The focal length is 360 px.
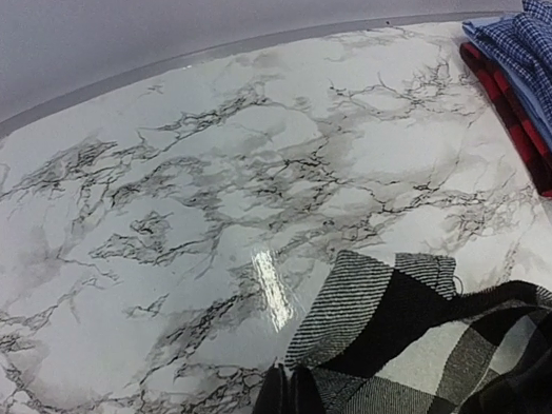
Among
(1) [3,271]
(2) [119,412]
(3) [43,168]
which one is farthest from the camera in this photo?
(3) [43,168]

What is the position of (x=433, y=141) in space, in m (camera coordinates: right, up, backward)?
(0.144, 0.059, -0.300)

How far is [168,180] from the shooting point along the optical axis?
280mm

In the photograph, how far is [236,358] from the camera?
23.2cm

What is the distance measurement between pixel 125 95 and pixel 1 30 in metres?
0.142

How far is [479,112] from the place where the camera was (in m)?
0.316

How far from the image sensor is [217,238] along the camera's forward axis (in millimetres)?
264

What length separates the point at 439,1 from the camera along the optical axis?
37.0cm

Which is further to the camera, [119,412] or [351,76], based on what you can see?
[351,76]

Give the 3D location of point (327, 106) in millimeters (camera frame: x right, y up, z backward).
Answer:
(46, 90, -310)

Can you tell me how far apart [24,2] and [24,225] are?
195mm

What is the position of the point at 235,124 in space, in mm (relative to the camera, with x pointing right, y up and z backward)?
(-35, 71, -300)

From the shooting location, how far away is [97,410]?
0.212m

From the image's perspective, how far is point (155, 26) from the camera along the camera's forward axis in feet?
0.981

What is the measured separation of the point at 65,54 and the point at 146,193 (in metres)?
0.169

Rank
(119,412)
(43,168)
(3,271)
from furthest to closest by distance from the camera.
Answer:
1. (43,168)
2. (3,271)
3. (119,412)

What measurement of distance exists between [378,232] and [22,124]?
36.3 cm

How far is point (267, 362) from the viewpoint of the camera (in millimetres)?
231

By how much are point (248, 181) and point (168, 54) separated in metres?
0.172

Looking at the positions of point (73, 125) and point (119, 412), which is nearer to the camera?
point (119, 412)

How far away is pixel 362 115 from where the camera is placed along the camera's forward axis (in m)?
0.308

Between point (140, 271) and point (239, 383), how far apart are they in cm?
11.0
